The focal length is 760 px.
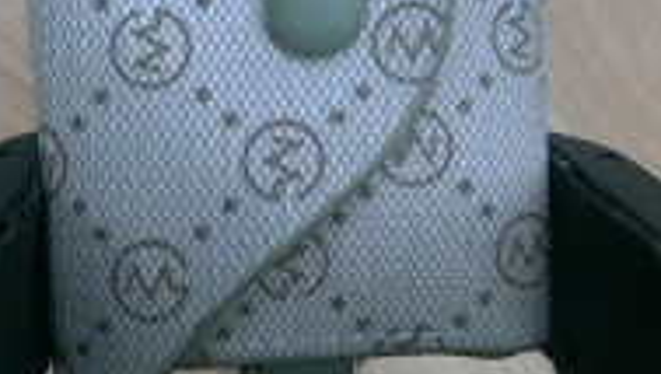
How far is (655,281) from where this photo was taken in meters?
0.075

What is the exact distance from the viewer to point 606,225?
0.266 feet

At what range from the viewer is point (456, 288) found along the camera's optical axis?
0.280 ft

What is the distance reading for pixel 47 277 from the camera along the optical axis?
82 millimetres

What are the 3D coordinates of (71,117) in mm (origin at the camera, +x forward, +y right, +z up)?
(77, -27, 7)

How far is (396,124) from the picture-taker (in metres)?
0.080

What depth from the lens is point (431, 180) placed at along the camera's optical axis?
3.24 inches

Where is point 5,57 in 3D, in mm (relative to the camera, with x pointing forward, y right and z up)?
(197, -89, 35)

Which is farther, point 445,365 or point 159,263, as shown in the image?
point 445,365

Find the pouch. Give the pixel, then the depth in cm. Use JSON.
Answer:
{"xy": [278, 29], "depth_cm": 7.6}

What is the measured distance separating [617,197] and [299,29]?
36 millimetres

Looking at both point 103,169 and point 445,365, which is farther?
point 445,365

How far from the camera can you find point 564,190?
0.088 m

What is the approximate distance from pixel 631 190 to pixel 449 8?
0.026 m

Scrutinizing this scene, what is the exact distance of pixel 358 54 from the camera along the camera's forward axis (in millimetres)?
78

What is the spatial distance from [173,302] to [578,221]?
0.144 feet
